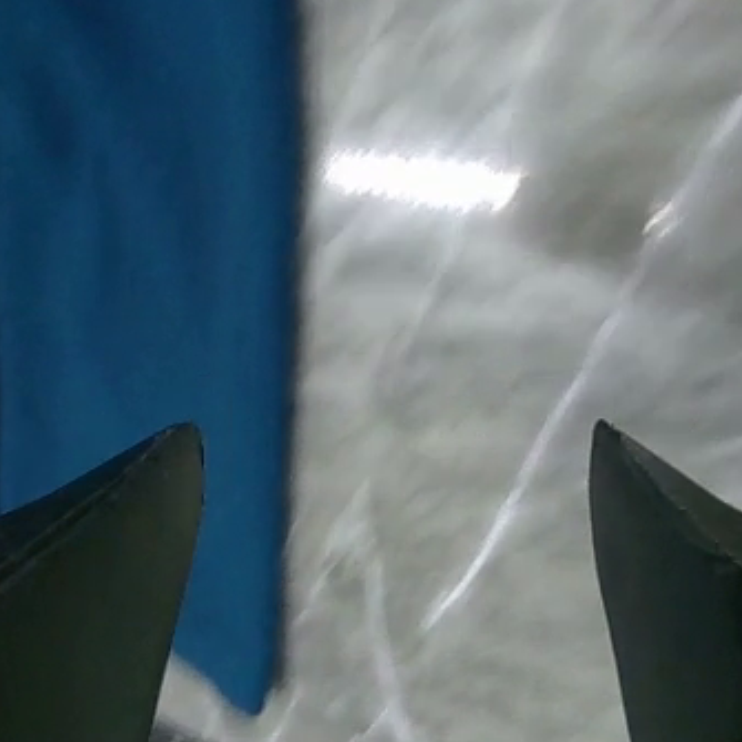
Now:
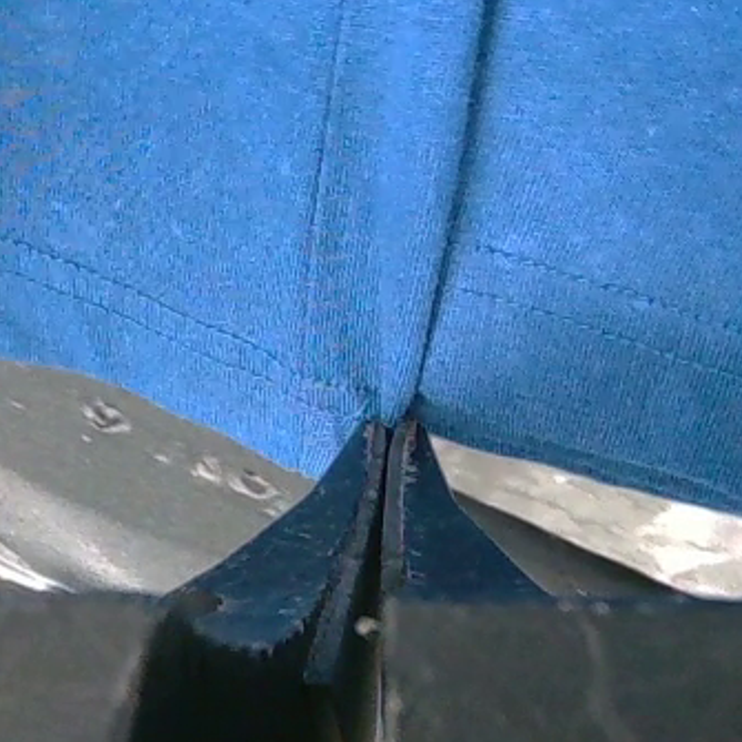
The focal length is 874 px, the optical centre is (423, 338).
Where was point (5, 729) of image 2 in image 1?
on the gripper
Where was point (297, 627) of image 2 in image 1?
on the gripper
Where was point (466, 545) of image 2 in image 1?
on the gripper
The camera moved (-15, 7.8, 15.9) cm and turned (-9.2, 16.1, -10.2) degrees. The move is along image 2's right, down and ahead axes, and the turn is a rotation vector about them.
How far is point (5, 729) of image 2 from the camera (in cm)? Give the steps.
Same point in image 1: it moves with the camera, so can't triangulate
Depth ~ 3.1 cm
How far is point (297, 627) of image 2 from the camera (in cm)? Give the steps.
Same point in image 1: it moves with the camera, so can't triangulate
Depth ~ 6.6 cm
